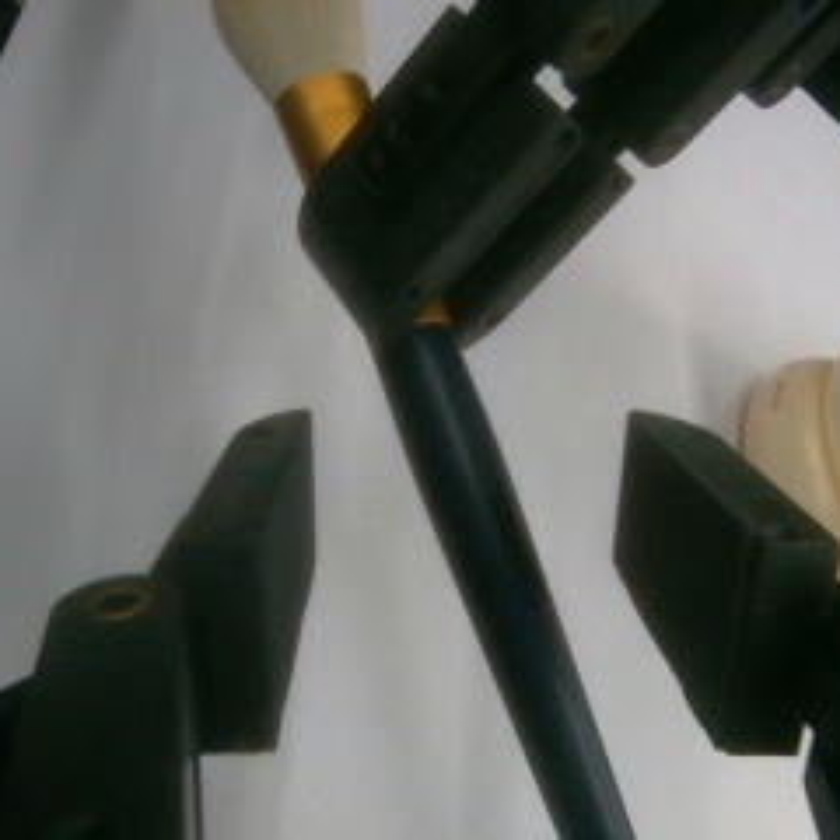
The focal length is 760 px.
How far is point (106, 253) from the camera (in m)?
0.161
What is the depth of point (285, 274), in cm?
18.7
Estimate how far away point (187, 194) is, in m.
0.177
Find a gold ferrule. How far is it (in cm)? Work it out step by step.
Position in the image: (323, 103)
Opposite edges: (288, 146), (348, 74)
Apparent size = √((348 - 288)² + (146 - 74)²) = 94 px
Actual size ≈ 1.5 cm
Distance from the camera = focal length · actual size / apparent size = 760 · 1.5 / 94 = 12.1 cm
